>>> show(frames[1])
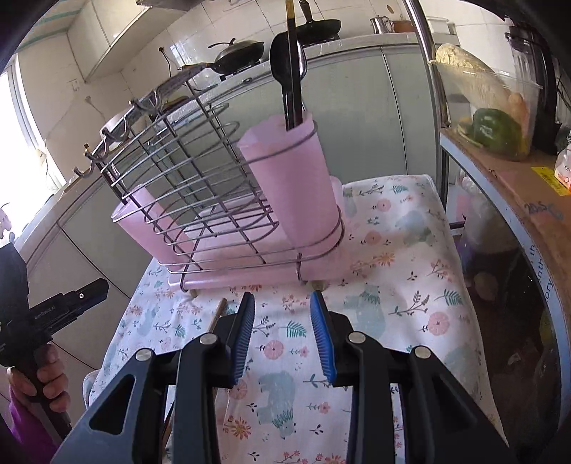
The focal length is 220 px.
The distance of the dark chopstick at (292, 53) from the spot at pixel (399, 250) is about 21.4 centimeters.
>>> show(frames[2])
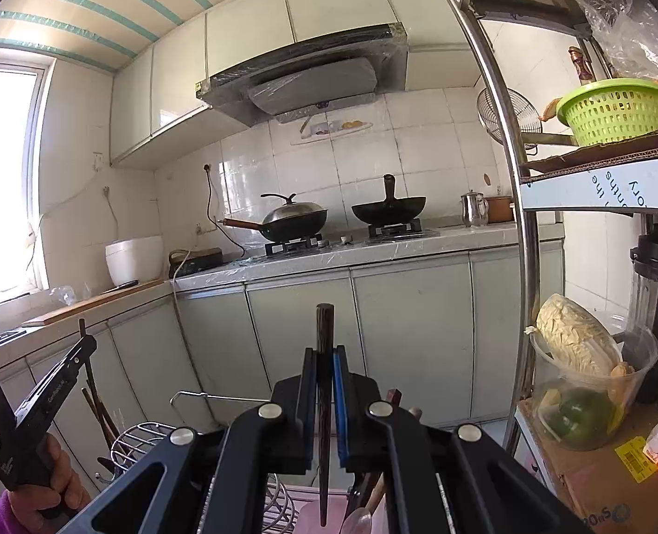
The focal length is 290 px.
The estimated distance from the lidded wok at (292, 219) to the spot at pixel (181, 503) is 115.8 centimeters.
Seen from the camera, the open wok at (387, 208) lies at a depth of 103.7 centimeters.
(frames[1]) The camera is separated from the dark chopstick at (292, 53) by 12.1 centimeters.
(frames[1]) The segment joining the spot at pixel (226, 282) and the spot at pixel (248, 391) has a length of 13.0 centimeters.
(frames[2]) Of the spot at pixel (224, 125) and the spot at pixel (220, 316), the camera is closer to the spot at pixel (220, 316).
